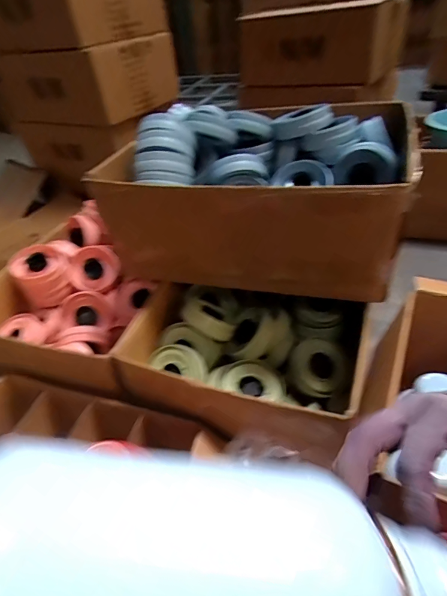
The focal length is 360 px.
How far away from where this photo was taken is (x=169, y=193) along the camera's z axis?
2.213 ft

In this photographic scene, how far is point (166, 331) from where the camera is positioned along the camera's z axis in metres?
0.81

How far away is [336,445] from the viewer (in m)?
0.58

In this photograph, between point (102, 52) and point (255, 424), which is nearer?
point (255, 424)

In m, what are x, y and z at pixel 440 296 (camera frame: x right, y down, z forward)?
(0.449, -0.003, 0.742)

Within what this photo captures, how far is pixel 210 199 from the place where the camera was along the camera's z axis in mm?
646

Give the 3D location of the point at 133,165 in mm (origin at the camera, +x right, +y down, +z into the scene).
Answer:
(-197, -289, 781)

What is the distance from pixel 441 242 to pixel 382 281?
1.02 meters

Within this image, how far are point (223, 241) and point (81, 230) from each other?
617 millimetres

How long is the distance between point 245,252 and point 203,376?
0.909ft

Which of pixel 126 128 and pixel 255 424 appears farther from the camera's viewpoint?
pixel 126 128

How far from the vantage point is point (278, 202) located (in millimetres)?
611

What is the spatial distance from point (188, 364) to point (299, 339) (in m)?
0.29

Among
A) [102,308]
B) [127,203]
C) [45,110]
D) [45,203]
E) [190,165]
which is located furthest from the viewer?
[45,203]

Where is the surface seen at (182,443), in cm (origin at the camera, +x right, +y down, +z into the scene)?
(-7.7, 27.3, 67.2)

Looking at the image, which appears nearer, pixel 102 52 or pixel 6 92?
pixel 102 52

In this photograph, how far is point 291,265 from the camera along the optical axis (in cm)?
70.3

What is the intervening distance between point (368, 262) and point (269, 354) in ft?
1.04

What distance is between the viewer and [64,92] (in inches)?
60.02

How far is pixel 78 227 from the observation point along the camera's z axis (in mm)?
1129

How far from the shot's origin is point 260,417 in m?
0.61

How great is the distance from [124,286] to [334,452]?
2.186 ft

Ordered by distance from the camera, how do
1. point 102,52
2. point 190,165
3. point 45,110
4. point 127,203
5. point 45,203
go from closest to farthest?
point 127,203 < point 190,165 < point 102,52 < point 45,110 < point 45,203
